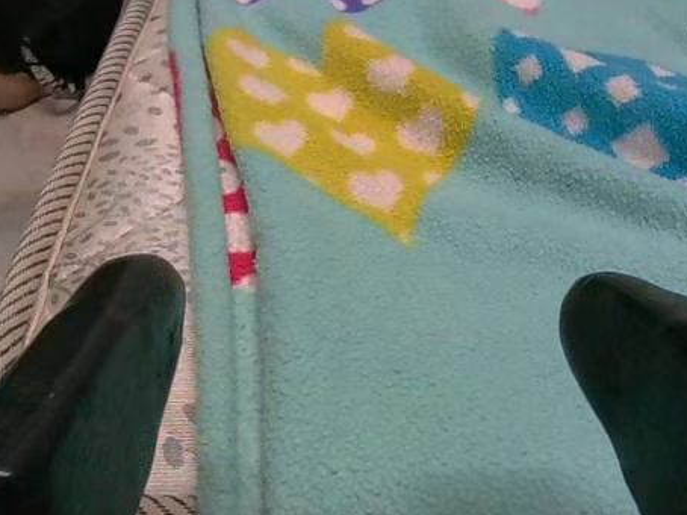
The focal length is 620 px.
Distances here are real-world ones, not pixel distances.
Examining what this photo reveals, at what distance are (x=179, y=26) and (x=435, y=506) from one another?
239 millimetres

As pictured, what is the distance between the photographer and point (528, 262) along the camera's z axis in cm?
20.7

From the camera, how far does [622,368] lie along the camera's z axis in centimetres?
8.7

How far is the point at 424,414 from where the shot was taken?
0.539 feet

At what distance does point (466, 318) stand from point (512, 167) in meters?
0.079

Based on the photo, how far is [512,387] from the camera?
6.79 inches

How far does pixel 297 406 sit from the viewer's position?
0.530 ft

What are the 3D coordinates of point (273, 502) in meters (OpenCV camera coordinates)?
(-0.017, 0.058, 0.146)

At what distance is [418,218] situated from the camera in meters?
0.218

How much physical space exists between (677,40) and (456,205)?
203 mm

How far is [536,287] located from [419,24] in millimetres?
170

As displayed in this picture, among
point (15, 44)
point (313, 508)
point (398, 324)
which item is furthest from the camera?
point (15, 44)

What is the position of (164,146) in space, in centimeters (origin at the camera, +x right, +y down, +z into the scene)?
(-7.0, -4.3, 24.0)

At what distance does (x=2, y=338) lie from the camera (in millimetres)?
178

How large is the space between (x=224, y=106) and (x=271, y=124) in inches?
0.85

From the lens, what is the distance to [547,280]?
0.202 meters

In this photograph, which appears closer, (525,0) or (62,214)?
(62,214)

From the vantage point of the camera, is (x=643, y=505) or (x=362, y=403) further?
(x=362, y=403)

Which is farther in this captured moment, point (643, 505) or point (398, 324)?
point (398, 324)

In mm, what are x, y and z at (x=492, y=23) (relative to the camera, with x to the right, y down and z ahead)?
(77, -121, 318)

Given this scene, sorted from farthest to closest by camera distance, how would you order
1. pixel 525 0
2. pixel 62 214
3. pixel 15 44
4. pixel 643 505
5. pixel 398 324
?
pixel 15 44 > pixel 525 0 > pixel 62 214 > pixel 398 324 > pixel 643 505

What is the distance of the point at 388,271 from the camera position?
0.198 m

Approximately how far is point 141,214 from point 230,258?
40 mm
